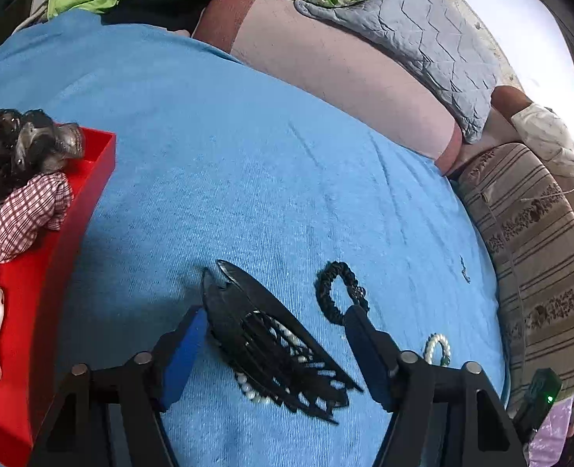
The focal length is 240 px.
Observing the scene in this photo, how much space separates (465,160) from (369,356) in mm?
821

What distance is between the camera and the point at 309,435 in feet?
0.41

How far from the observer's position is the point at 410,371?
0.06 metres

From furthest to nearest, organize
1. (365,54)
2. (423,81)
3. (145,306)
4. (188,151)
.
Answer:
(423,81) > (365,54) > (188,151) > (145,306)

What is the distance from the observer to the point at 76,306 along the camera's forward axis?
9.9 cm

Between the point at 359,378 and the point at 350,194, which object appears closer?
the point at 359,378

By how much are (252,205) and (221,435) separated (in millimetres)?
180

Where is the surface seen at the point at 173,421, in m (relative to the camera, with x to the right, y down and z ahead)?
(-0.065, 0.108, 0.094)

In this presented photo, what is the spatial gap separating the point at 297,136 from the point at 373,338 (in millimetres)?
282

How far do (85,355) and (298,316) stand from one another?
0.499ft

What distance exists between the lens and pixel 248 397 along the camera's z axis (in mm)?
124

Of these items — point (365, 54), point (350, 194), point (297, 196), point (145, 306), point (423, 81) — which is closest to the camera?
point (145, 306)

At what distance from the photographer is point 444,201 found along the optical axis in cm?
49.5

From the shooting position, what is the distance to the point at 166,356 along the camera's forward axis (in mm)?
68

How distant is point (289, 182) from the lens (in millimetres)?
248

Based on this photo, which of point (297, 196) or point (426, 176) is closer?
point (297, 196)

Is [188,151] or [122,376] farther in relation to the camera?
[188,151]

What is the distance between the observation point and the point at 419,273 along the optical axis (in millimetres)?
291

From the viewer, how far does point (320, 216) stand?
24.4 cm

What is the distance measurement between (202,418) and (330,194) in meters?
0.25

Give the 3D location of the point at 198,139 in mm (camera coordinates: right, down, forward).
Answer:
(-88, -96, 218)

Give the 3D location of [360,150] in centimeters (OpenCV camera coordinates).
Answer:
(12.8, -14.4, 38.4)

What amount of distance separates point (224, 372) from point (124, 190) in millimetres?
152
